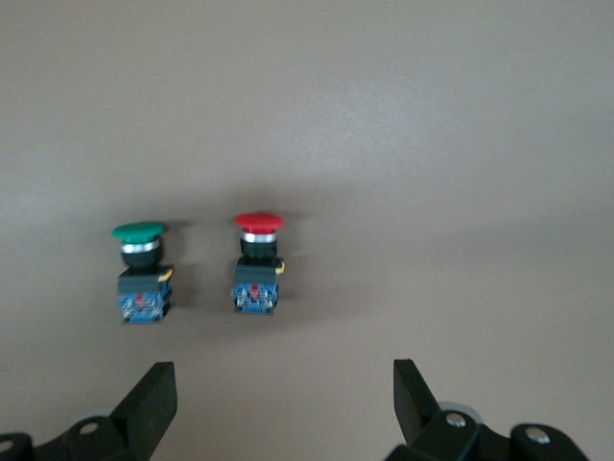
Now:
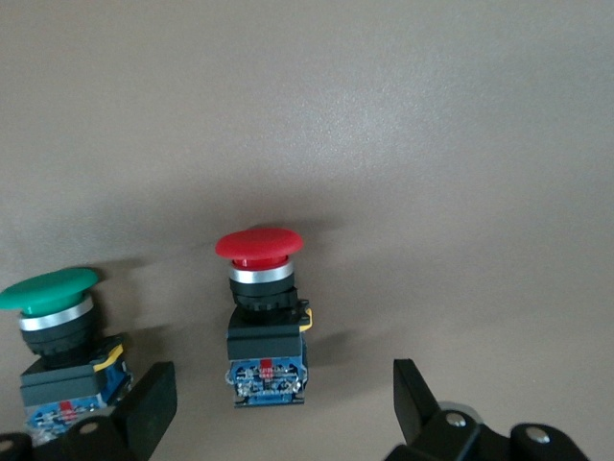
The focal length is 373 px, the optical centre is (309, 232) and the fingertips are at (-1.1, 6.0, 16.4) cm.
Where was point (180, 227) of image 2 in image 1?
[214, 206]
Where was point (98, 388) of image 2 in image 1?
[159, 289]
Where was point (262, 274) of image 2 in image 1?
[258, 237]
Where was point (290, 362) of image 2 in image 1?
[268, 288]
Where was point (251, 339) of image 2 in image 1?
[248, 272]
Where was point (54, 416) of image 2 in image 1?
[133, 301]
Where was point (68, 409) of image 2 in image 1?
[141, 298]
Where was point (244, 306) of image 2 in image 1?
[246, 254]
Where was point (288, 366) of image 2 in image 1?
[266, 290]
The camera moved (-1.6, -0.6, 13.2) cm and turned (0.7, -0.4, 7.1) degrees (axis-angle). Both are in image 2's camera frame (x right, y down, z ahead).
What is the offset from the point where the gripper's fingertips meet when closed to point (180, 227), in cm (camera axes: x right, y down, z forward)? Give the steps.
In image 1: (214, 206)
Lens distortion: small
Without the rotation = (214, 206) rotated by (-0.7, 0.4, -7.1) degrees = (215, 222)
Shift in x = 215 - 180 = 35 px
Pixels from centre = 215 - 309 = -94 px
Depth = (focal length * move right - pixels from centre * move ahead) / shift = (373 * (-1.6) - (-94) * 13.2) / 35 = (-596.8 - (-1240.8)) / 35 = 644 / 35 = 18.4 cm
Right of the camera = (x - centre x) * depth / focal length = (180 - 309) * 18.4 / 373 = -6.4 cm
Down from the camera = (y - centre y) * depth / focal length = (227 - 232) * 18.4 / 373 = -0.2 cm
From the fingertips = (right, down, depth) - fingertips = (-6.4, -0.2, 18.4) - (-1.1, 6.0, 16.4) = (-5.3, -6.2, 2.0) cm
Between the fingers? no
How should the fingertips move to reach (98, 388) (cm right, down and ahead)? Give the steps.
In image 1: (159, 289)
Lens distortion: small
Without the rotation = (159, 289) rotated by (-0.7, 0.4, -7.1) degrees = (170, 311)
Shift in y = 311 - 388 = -77 px
Pixels from centre = 311 - 232 = 79 px
Depth = (focal length * move down - pixels from centre * move ahead) / shift = (373 * (-0.6) - 79 * 13.2) / (-77) = (-223.8 - 1042.8) / (-77) = -1266.6 / (-77) = 16.4 cm
Right of the camera ~ -9.4 cm
Down from the camera ~ 7.0 cm
From the fingertips = (right, down, depth) - fingertips = (-9.4, 7.0, 16.4) - (-1.1, 6.0, 16.4) = (-8.3, 1.0, 0.0) cm
Between the fingers? no
